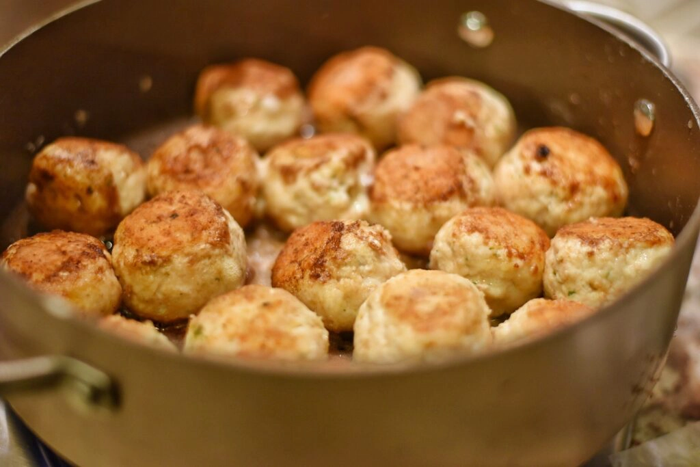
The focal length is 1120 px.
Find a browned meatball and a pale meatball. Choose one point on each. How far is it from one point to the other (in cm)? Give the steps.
Browned meatball: at (178, 256), depth ≈ 37.2 cm
Pale meatball: at (258, 327), depth ≈ 33.2 cm
Gap in the image plane ≈ 3.6 cm
Depth gap = 37.2 − 33.2 = 4.0 cm
Straight-line distance = √(gap in the image plane² + depth gap²) = √(3.6² + 4.0²) = 5.4 cm
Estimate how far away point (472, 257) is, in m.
0.38
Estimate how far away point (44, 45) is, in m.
0.42
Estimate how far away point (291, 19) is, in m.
0.48
